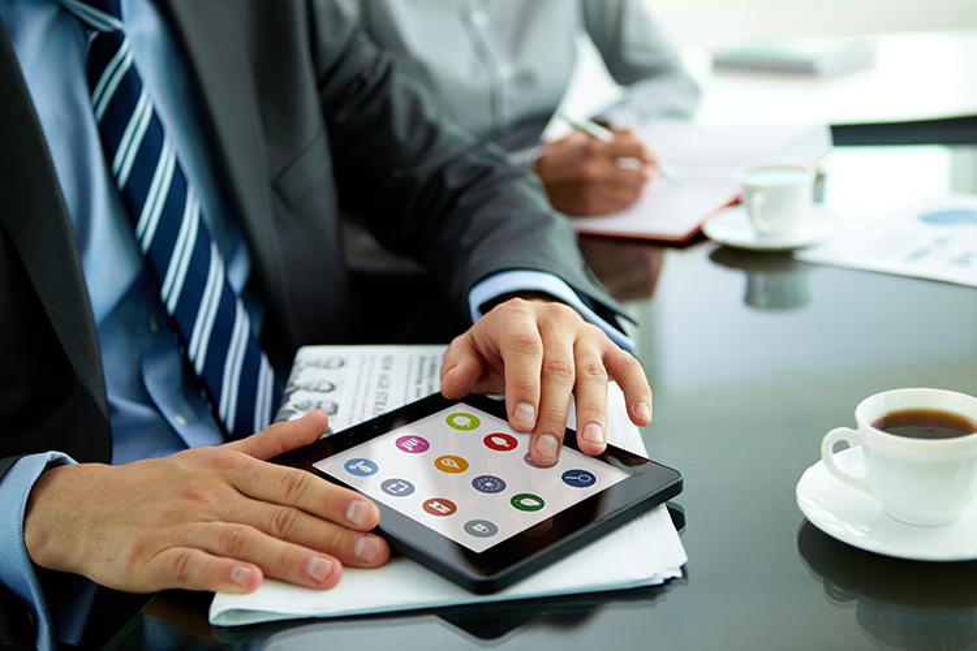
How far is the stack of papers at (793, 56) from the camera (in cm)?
175.6
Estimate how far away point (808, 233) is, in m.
1.036
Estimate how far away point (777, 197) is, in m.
1.008
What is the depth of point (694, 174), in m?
1.247
